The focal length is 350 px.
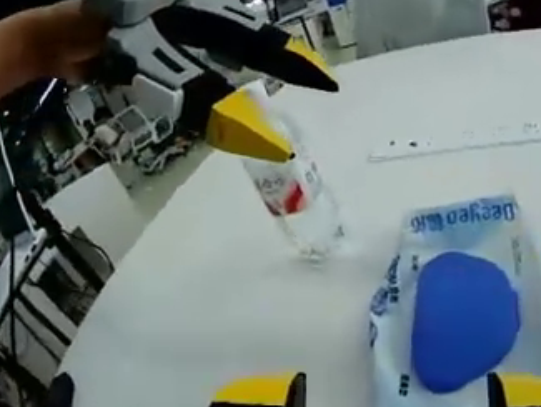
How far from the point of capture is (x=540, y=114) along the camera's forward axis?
360 mm

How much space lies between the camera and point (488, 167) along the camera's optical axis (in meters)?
0.334

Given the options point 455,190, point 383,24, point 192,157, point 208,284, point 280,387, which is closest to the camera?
point 280,387

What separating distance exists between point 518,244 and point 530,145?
0.178 m

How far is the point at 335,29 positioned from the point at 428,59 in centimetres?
466.1

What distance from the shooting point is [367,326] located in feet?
0.862

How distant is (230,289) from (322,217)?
5.73 inches

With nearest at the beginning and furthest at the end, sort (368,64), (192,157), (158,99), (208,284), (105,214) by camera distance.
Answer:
(158,99) < (208,284) < (368,64) < (105,214) < (192,157)

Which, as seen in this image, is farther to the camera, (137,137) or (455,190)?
(137,137)

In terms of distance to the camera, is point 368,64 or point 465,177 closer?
point 465,177

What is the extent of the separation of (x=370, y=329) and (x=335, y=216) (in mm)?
125

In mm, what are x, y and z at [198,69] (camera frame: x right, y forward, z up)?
(-42, 178, 70)

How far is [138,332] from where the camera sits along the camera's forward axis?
1.401 ft

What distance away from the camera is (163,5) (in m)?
0.196

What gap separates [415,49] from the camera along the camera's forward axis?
2.855 ft

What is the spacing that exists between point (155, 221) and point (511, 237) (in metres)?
0.638

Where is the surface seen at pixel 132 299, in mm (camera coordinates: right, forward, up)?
(-225, 506, -140)

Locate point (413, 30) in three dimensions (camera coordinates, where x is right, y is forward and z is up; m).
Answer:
(0.415, 0.954, 0.559)

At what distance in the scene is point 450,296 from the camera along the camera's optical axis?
0.752 ft

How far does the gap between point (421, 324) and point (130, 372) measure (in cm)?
34.5

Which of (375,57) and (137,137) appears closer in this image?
(375,57)

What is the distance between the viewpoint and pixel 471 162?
1.165 ft

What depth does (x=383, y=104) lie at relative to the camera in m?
0.611
